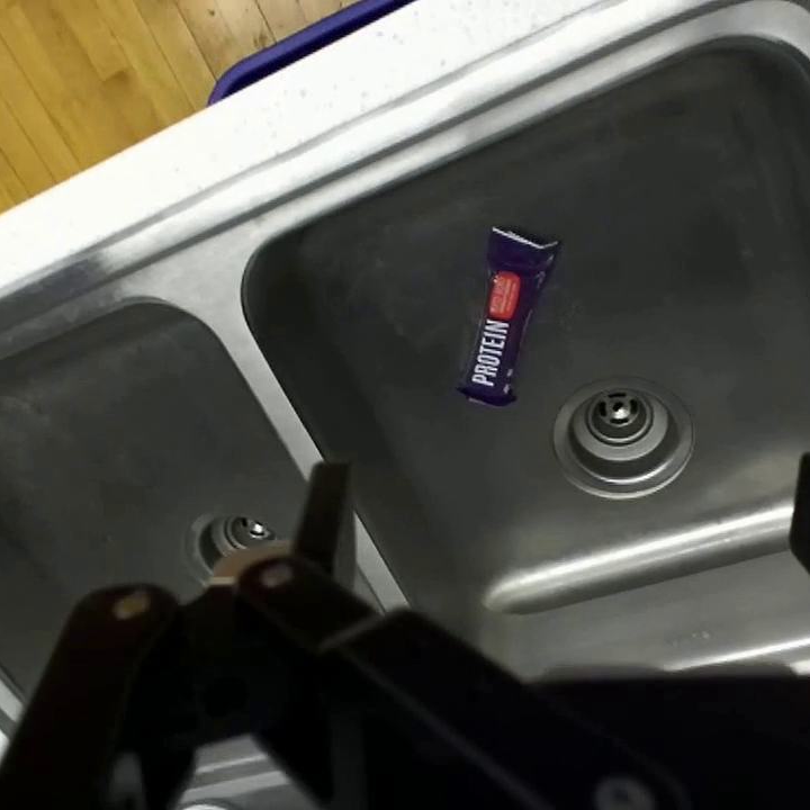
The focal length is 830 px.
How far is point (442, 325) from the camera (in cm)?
64.1
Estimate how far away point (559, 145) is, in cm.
56.4
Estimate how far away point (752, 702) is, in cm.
9.3
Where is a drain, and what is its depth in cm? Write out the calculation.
Location: (623, 420)
Endpoints: (554, 438), (692, 438)
Size in pixels = 692 - 554 = 138 px
Real size ≈ 10.9 cm
Distance = focal length * real size / size in pixels = 830 * 10.9 / 138 = 65.6 cm
